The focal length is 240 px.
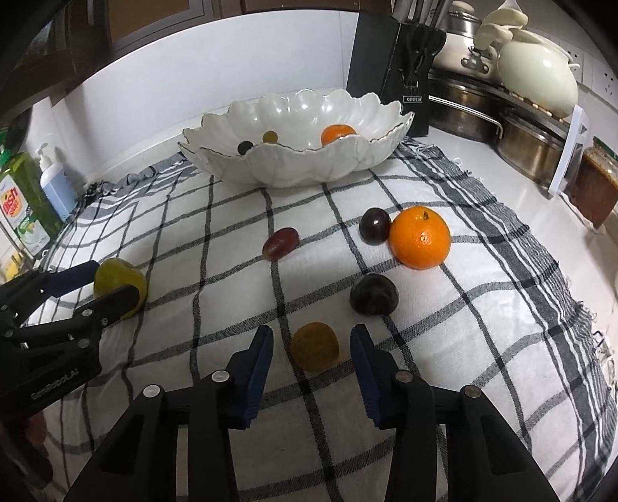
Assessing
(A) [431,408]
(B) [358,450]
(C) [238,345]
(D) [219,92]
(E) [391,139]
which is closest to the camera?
(A) [431,408]

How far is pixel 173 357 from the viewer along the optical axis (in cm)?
12.9

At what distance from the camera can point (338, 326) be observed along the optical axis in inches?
5.47

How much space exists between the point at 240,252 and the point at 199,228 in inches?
2.52

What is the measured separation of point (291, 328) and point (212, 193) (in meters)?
0.20

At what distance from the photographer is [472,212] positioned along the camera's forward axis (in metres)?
0.20

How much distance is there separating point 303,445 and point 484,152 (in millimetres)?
486

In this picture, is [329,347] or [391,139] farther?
[391,139]

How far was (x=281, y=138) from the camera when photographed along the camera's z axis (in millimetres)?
333

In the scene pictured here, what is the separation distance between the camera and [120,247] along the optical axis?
21.8 centimetres

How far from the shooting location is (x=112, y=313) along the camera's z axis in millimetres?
108

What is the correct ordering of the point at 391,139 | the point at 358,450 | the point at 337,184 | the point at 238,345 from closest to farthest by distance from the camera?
the point at 358,450, the point at 238,345, the point at 391,139, the point at 337,184

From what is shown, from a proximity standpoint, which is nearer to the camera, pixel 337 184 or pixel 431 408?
pixel 431 408

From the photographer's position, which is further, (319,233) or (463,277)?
(319,233)

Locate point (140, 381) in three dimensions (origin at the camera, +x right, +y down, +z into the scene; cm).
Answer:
(-11.7, 8.7, 11.6)

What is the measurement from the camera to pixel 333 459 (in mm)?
85

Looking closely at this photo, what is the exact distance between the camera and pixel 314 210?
0.714 feet

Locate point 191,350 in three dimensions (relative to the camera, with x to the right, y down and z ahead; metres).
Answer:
(-0.077, 0.063, 0.133)

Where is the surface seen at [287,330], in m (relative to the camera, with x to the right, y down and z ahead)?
(-0.013, 0.048, 0.140)

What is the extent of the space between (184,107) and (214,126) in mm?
126

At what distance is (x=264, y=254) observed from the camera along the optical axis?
177 millimetres

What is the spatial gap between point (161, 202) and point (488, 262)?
1.198 ft

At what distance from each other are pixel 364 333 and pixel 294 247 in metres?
0.10
